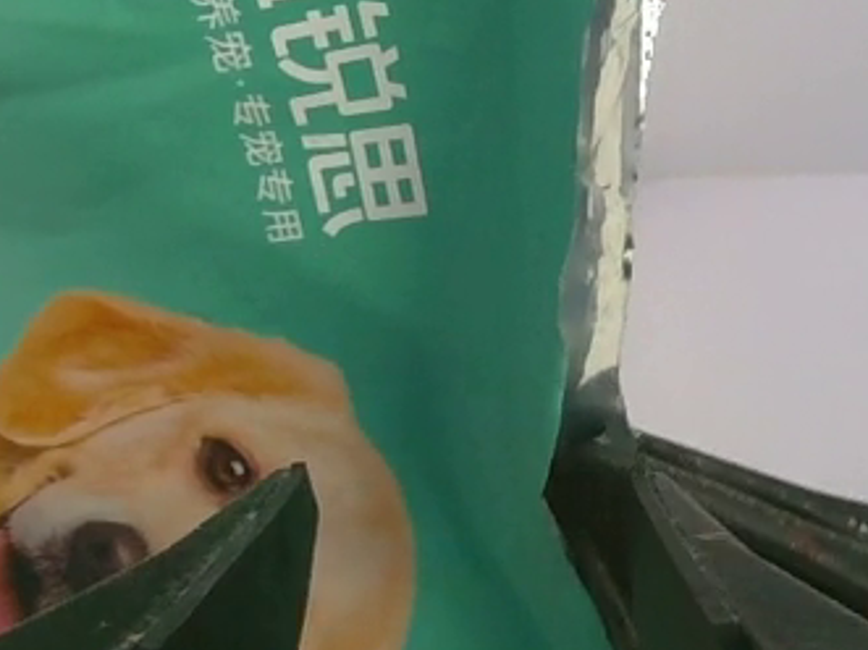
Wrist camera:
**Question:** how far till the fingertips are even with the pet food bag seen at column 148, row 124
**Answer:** 6.5 centimeters

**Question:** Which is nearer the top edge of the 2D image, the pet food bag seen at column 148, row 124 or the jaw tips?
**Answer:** the pet food bag seen at column 148, row 124

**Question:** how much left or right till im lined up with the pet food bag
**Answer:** left by 5.7 centimeters

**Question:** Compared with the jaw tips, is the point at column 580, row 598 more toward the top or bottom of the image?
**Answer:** bottom

